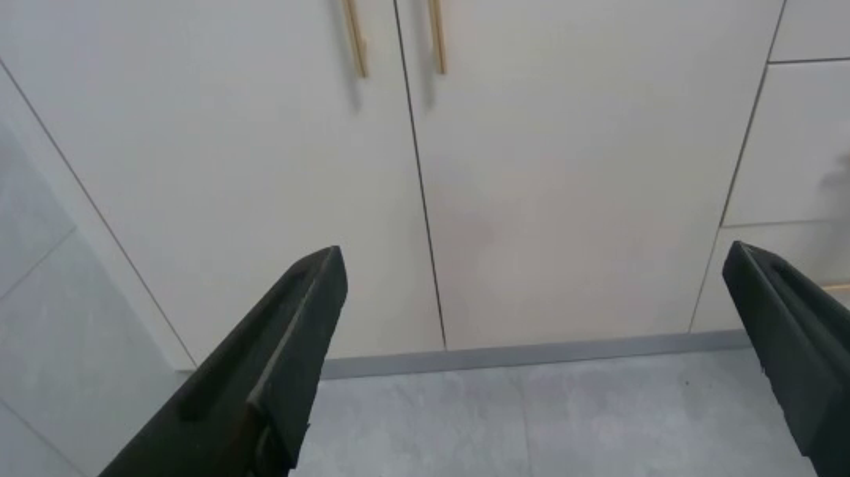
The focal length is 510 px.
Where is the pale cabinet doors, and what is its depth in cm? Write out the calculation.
Location: (581, 169)
Opposite edges: (422, 172), (732, 172)
Size in the image = 732 - 422 = 310 px
Physical size ~ 38.9 cm
Distance = focal length * physical size / size in the image = 510 * 38.9 / 310 = 64.0 cm
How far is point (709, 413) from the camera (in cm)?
84.3
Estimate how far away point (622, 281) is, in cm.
75.4
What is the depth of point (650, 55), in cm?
53.8
